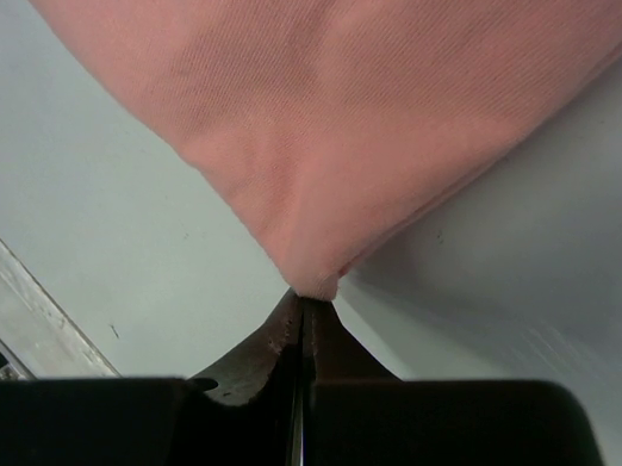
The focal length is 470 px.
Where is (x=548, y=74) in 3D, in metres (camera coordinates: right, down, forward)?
(0.039, -0.026, 0.076)

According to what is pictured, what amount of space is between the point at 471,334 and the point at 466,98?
0.245 feet

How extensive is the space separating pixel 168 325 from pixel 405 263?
183 mm

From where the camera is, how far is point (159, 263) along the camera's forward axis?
0.24 meters

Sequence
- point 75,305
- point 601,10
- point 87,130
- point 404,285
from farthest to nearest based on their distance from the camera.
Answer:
point 75,305 > point 87,130 > point 404,285 > point 601,10

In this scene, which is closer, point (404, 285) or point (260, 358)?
point (260, 358)

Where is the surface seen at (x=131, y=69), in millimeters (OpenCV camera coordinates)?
(-41, -38, 109)

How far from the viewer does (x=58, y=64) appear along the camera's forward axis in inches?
7.96

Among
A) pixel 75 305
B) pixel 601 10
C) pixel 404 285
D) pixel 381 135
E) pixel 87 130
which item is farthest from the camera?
pixel 75 305

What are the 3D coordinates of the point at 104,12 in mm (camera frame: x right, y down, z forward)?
(-47, -50, 106)

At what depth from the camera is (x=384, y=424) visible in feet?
0.10

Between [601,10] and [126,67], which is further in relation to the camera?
[126,67]

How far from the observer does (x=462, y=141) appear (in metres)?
0.09

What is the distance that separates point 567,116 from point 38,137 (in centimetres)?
25.8

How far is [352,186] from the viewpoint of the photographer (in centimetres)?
10.3

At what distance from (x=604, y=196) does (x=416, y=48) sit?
4.9cm

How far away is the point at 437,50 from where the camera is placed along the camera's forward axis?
80mm

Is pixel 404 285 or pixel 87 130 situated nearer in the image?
pixel 404 285

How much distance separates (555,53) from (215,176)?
8.4cm

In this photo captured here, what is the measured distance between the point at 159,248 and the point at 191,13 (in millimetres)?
155

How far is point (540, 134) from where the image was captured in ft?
0.31

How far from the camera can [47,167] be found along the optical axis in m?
0.27

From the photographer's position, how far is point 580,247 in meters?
0.10
